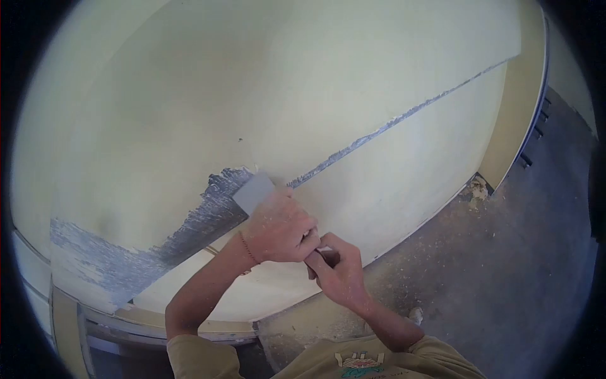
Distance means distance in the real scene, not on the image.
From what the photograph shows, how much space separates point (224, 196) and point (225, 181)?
30 mm

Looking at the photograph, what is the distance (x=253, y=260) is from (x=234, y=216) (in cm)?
10.7

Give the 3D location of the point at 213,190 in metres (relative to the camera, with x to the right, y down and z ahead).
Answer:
(-0.139, -0.004, 0.264)

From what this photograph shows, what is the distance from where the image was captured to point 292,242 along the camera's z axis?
241mm

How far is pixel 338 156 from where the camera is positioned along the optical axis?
0.324m

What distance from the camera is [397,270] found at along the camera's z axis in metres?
1.241

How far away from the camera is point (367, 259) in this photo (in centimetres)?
118.7

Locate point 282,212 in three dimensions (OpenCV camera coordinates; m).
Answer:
(-0.032, 0.025, 0.246)

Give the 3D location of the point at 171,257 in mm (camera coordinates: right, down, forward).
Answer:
(-293, 140, 326)

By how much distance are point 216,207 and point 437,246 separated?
4.877 feet

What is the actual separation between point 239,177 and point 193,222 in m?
0.120

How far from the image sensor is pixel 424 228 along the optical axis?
128.3cm

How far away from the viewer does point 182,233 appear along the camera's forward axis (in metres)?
0.294

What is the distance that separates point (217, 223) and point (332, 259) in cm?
20.5

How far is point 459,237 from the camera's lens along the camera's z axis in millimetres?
1103

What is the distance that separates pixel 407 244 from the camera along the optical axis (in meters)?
1.299

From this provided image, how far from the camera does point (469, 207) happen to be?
3.857ft
